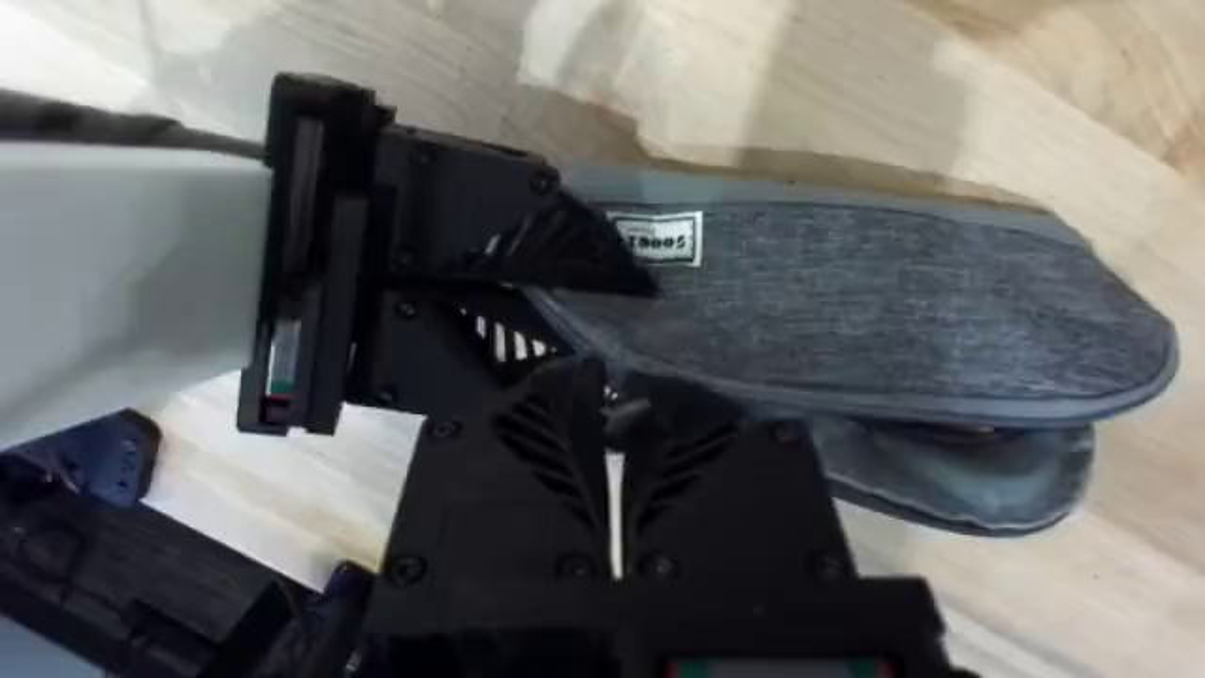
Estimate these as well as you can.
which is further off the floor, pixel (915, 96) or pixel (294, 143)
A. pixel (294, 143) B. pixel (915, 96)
A
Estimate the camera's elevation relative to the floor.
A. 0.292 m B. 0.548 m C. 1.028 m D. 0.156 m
A
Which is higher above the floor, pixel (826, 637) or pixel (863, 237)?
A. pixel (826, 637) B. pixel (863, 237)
A
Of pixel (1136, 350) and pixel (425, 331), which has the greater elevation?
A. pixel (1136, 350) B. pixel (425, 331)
B
